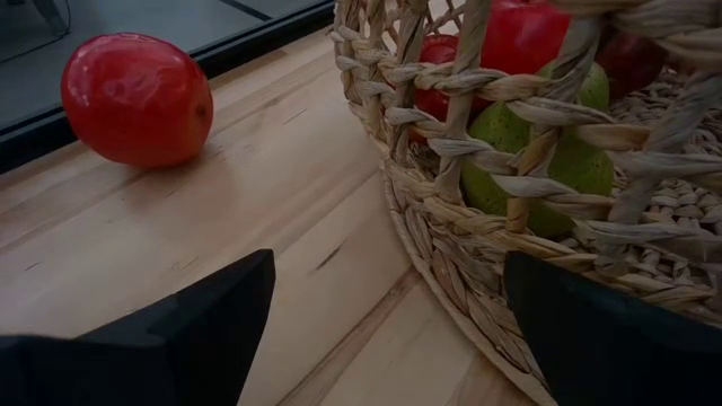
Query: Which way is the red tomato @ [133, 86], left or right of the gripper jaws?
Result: left
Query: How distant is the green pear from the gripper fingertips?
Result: roughly 9.2 centimetres
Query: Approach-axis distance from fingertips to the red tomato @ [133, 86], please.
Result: roughly 12.3 centimetres
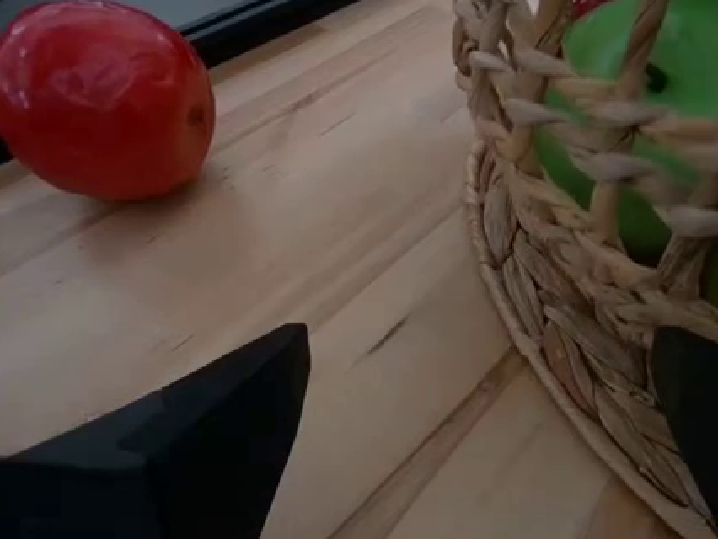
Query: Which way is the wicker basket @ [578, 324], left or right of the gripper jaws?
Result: right
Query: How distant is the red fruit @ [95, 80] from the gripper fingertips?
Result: roughly 17.8 centimetres
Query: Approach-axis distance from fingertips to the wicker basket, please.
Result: roughly 8.4 centimetres
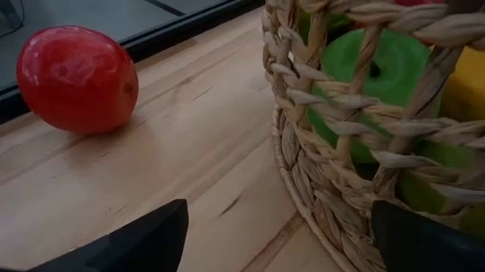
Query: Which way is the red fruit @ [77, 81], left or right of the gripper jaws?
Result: left
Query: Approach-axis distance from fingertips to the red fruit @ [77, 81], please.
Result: roughly 10.4 centimetres
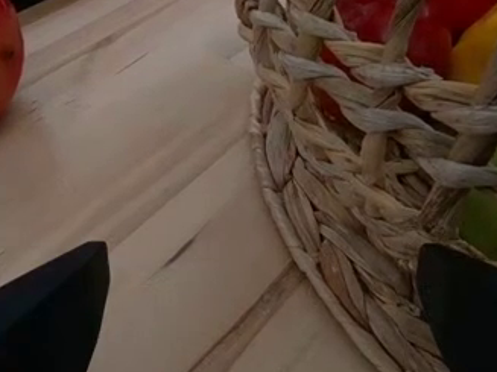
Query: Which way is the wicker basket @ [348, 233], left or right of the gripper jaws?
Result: right
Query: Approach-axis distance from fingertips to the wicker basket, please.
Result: roughly 8.5 centimetres
